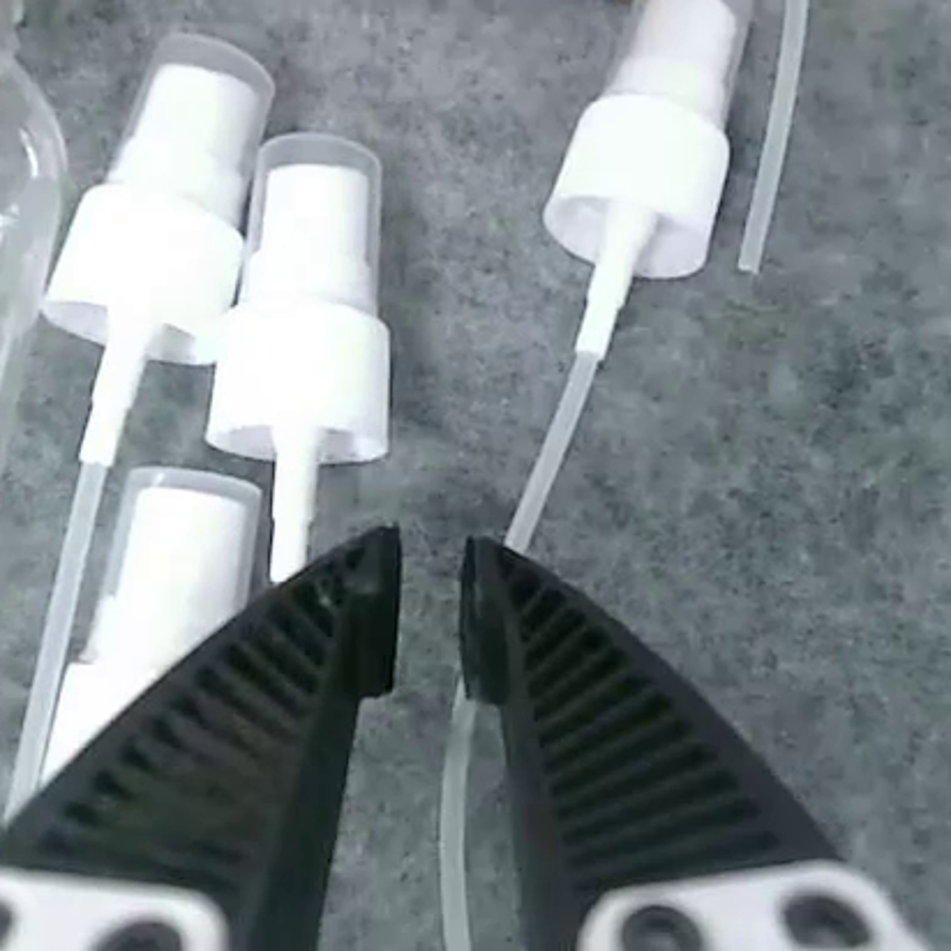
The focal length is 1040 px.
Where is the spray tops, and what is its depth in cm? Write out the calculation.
Location: (303, 333)
Endpoints: (218, 347), (388, 366)
Apparent size = √((388 - 218)² + (366 - 347)²) = 171 px
Physical size ≈ 2.2 cm
Distance from the camera = focal length · physical size / apparent size = 1040 · 2.2 / 171 = 13.4 cm
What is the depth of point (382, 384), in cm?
14.0
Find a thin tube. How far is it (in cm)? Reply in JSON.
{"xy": [790, 31], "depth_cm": 16.1}
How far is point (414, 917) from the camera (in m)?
0.138
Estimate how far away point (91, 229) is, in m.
0.137
